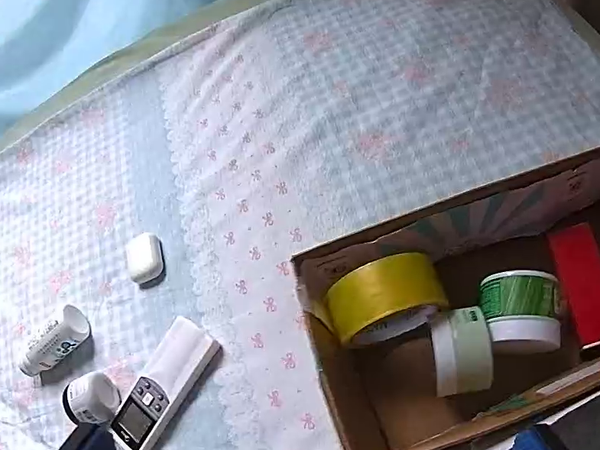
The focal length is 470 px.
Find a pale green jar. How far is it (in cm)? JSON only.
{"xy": [464, 360], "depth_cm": 34.0}
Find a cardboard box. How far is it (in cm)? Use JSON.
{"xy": [355, 430], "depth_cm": 34.0}
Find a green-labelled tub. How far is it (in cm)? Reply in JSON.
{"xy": [520, 304], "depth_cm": 33.7}
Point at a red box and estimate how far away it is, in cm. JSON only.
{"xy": [585, 293], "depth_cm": 34.5}
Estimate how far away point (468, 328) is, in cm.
34.5
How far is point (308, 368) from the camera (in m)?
0.443
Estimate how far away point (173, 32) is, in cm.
66.8
